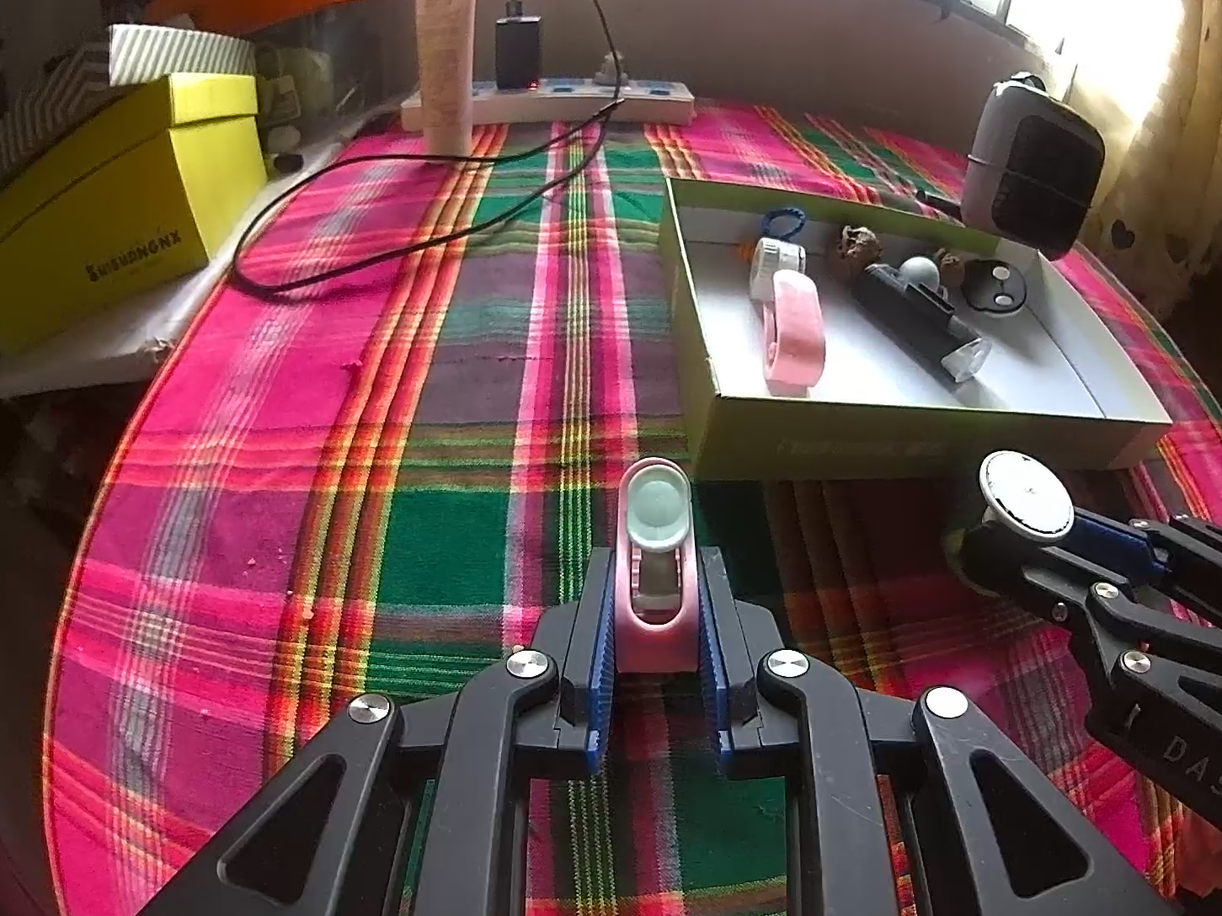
What's the spatial distance between the small pink gadget at pixel (x=655, y=587) and the tall cream tube at pixel (x=435, y=28)? Answer in centimeters.
Answer: Roughly 34.6 centimeters.
Give me the width of the small pink gadget at pixel (x=655, y=587), please. Answer in centimeters.
Answer: Roughly 1.7 centimeters.
Of the small pink gadget at pixel (x=655, y=587) and the power strip, which has the smaller depth?
Answer: The small pink gadget.
